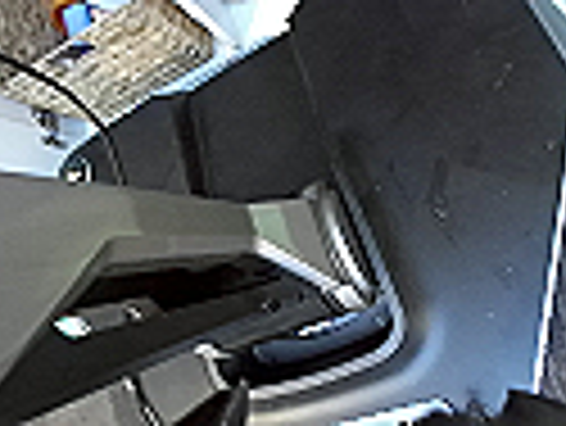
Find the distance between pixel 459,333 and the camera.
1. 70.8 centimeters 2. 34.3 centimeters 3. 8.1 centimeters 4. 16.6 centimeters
2
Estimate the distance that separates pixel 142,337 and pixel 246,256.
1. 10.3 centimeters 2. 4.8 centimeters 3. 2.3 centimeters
1
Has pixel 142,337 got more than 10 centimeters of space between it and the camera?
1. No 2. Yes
2
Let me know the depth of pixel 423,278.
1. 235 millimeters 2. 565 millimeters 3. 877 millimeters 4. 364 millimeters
4
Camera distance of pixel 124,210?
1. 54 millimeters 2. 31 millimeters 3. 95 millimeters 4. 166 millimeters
4
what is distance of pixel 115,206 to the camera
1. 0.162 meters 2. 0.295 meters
1
